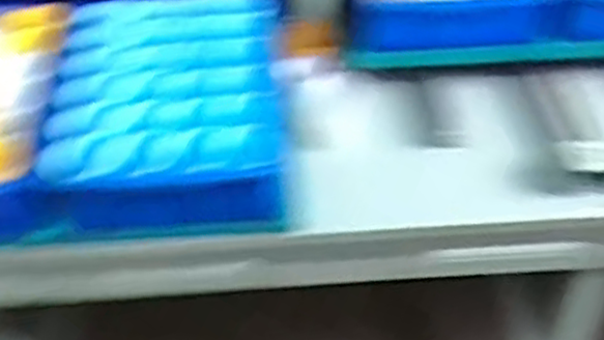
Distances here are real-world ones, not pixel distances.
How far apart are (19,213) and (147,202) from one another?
0.15m

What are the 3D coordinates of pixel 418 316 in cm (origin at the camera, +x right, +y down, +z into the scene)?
(22.0, 27.8, 146.8)

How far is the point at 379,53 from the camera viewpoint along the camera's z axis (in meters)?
1.26

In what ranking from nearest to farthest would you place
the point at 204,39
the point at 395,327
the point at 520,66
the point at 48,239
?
1. the point at 48,239
2. the point at 204,39
3. the point at 520,66
4. the point at 395,327

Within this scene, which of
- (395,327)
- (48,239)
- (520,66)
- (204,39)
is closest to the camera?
(48,239)

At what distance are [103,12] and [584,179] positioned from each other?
72.9 centimetres

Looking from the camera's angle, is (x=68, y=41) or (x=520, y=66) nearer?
(x=68, y=41)

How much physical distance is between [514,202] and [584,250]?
0.13 meters

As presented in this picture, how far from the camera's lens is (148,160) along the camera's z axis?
0.88m

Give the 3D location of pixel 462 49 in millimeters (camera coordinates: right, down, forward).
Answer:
(257, -193, 1244)

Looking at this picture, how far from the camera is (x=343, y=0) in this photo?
1200 millimetres

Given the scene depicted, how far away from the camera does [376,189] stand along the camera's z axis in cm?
114.6

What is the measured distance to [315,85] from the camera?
3.734ft

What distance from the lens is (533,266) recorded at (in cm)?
103.0

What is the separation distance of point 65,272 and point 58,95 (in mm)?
233

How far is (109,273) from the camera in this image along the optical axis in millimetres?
1003

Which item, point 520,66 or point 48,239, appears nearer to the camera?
point 48,239

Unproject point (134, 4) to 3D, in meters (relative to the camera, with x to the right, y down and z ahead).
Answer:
(-0.254, -0.250, 1.163)

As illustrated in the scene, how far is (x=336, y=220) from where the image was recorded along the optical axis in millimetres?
1155

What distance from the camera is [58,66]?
1073 millimetres

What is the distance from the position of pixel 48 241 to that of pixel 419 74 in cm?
65.7

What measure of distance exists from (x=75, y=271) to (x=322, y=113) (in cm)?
41.4
